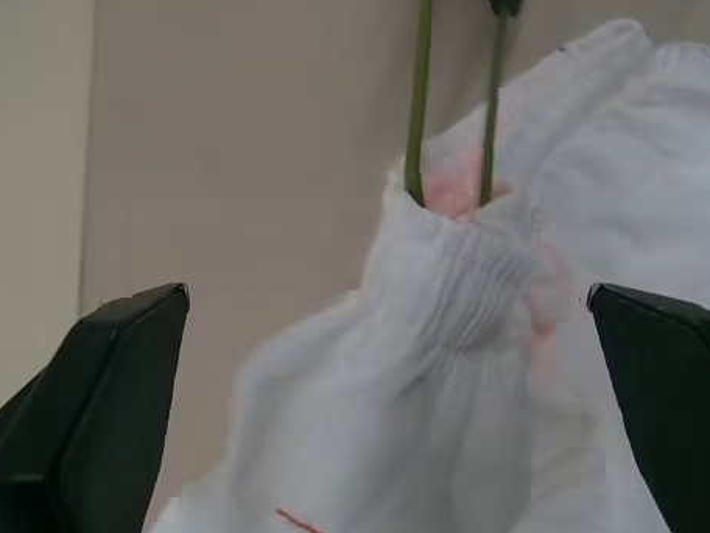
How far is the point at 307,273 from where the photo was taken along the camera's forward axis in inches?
11.49

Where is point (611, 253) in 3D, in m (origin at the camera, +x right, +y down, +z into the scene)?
(0.106, -0.005, 0.256)

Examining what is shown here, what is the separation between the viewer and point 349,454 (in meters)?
0.21

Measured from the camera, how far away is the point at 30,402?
0.06 m

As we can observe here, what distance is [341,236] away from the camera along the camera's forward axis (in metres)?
0.30

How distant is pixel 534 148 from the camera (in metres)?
0.29

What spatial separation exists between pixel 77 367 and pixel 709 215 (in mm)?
257

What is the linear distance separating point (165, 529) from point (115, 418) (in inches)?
8.09

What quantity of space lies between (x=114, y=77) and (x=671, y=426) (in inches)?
16.95

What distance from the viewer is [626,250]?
0.26 m

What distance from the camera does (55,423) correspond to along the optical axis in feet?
0.20

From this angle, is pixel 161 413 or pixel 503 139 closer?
pixel 161 413

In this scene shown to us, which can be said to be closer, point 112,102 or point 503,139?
point 503,139

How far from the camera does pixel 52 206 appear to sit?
15.26 inches

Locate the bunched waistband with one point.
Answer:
(464,281)

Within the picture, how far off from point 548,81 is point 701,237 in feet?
0.34

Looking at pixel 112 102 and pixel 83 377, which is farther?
pixel 112 102

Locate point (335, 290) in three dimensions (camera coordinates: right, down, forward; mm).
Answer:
(-9, 11, 282)
